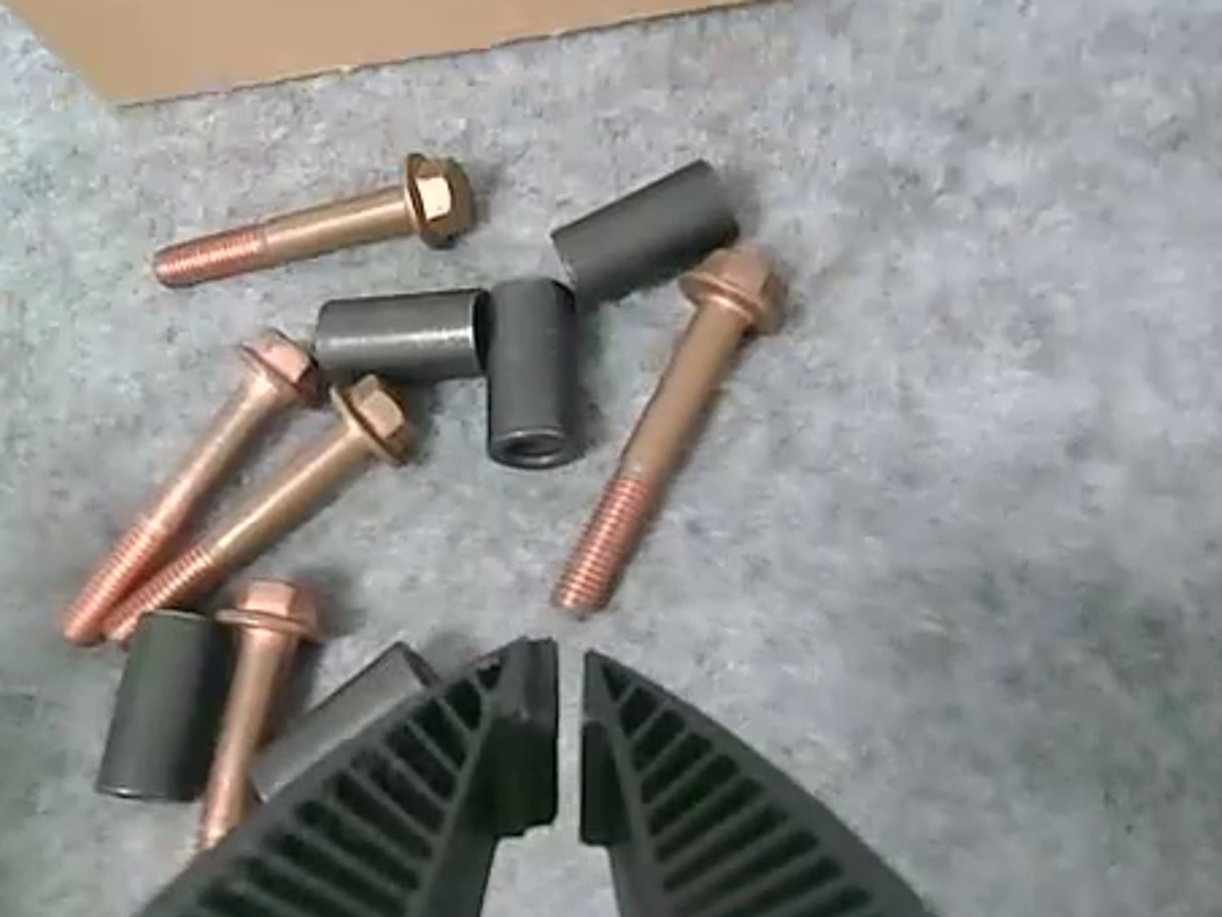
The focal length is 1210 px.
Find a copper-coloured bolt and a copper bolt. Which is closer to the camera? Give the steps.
Copper-coloured bolt: at (737, 292), depth ~ 22.9 cm
Copper bolt: at (432, 203), depth ~ 25.3 cm
Depths: 22.9 < 25.3
Answer: copper-coloured bolt
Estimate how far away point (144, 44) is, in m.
0.277
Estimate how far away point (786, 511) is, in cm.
22.5
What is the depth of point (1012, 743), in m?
0.202
